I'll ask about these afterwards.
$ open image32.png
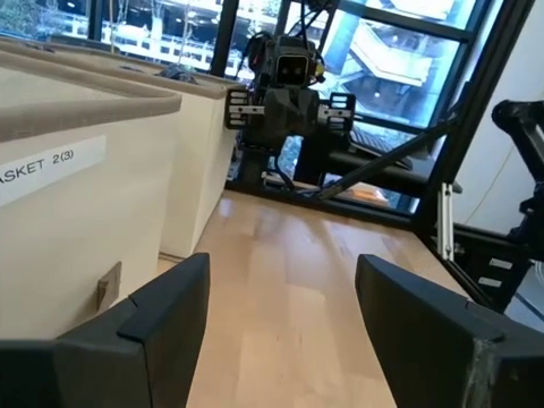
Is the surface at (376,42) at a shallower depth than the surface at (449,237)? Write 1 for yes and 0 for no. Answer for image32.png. 0
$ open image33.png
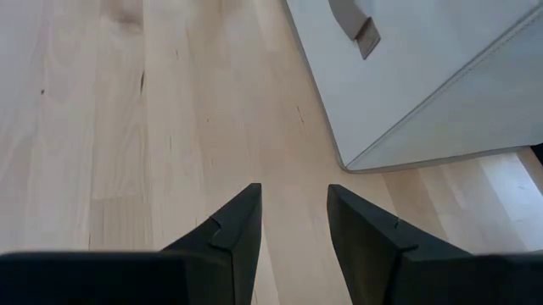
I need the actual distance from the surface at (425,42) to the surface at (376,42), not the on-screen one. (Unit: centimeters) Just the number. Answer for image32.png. 35
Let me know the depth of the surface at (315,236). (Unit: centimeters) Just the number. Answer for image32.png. 62
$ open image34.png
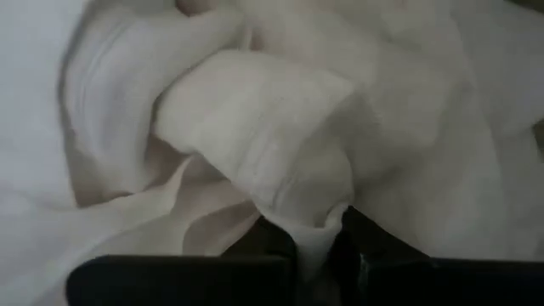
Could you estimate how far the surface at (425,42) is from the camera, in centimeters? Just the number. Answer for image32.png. 286
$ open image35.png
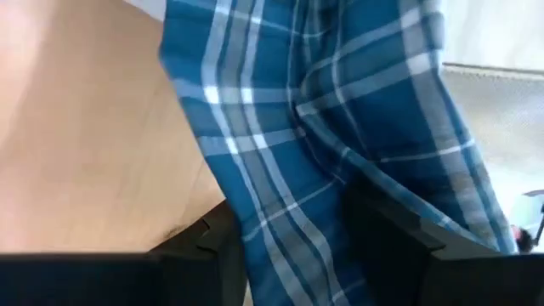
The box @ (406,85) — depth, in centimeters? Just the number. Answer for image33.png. 19
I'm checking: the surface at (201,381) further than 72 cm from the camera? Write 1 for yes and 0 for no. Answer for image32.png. 0
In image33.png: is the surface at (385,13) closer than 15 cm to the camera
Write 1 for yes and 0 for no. 0
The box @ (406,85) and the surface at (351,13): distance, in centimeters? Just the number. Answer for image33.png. 9
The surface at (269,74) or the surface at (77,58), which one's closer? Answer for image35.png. surface at (269,74)
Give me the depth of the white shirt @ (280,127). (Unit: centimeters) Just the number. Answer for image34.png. 8
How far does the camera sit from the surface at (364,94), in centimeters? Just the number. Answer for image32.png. 301
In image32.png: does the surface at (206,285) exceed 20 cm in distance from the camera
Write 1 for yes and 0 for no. 0
